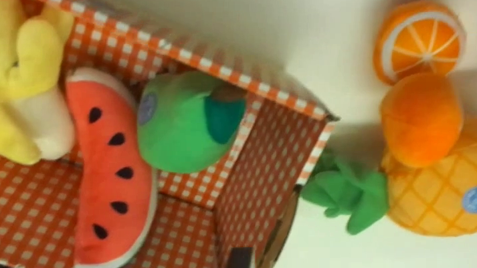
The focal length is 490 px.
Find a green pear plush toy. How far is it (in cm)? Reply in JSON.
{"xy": [193, 104], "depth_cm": 28.5}
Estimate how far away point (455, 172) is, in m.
0.32
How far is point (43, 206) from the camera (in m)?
0.36
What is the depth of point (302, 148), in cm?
29.5
